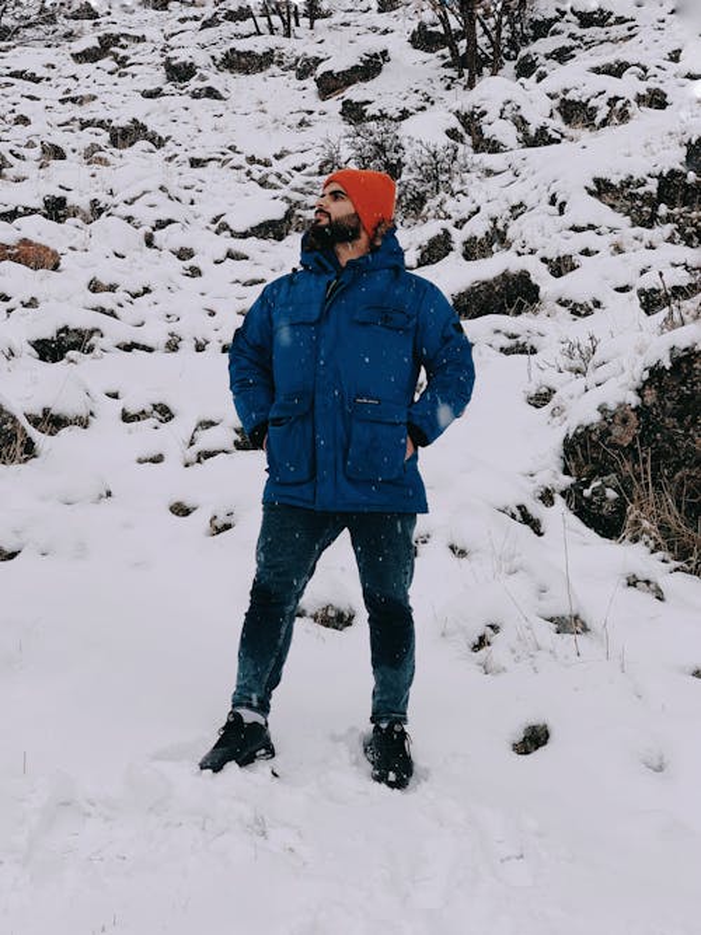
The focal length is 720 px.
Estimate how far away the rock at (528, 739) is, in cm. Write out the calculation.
Opposite edges: (512, 750), (549, 728)
Physical span: about 16.2 cm
Span in the image = sqrt((549 - 512)^2 + (750 - 728)^2) = 43 px
Distance = focal length * physical span / span in the image = 720 * 16.2 / 43 = 271.3 cm
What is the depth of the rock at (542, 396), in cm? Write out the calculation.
Opposite edges: (530, 405), (554, 388)
Physical span: about 23.3 cm
Span in the image = sqrt((554 - 530)^2 + (405 - 388)^2) = 29 px
Distance = focal length * physical span / span in the image = 720 * 23.3 / 29 = 578.5 cm
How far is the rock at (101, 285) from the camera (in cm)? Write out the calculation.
Opposite edges: (88, 283), (116, 291)
Physical span: about 30.9 cm
Span in the image = sqrt((116 - 88)^2 + (291 - 283)^2) = 29 px
Distance = focal length * physical span / span in the image = 720 * 30.9 / 29 = 767.2 cm
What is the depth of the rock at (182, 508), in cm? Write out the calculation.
Opposite edges: (169, 504), (191, 514)
Physical span: about 14.7 cm
Span in the image = sqrt((191 - 169)^2 + (514 - 504)^2) = 24 px
Distance = focal length * physical span / span in the image = 720 * 14.7 / 24 = 441.0 cm
